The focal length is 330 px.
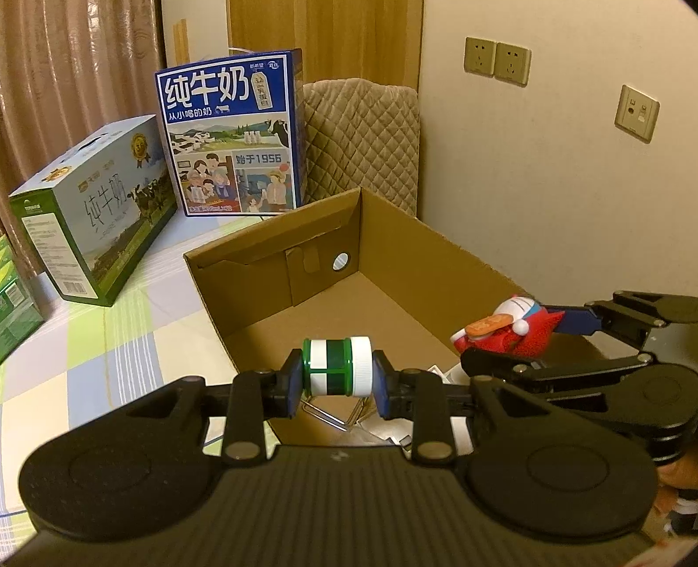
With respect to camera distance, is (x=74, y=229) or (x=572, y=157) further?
(x=572, y=157)

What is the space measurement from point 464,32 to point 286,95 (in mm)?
511

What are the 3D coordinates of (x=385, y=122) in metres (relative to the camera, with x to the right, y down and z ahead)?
(0.084, -0.364, 0.680)

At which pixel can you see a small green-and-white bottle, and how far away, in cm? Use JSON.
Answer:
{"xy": [337, 367], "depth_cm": 13.8}

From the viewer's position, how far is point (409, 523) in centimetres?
4.3

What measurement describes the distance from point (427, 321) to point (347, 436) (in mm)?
164

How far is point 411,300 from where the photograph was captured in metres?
0.384

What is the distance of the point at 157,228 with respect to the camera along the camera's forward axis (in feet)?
1.660

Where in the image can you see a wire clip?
(324, 415)

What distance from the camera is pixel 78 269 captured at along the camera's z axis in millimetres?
335

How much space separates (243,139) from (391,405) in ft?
1.555

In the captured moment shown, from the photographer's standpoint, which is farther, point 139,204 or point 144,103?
point 144,103

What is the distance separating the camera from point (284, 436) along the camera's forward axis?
0.281 m

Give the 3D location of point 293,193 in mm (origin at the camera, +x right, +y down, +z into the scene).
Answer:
(-91, -148, 523)

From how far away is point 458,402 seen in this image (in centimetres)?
9.4

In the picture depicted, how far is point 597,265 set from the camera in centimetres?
57.6

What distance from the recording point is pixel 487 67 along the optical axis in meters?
0.581

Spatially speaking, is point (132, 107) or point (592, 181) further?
point (132, 107)

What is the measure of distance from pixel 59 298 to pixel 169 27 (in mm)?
962
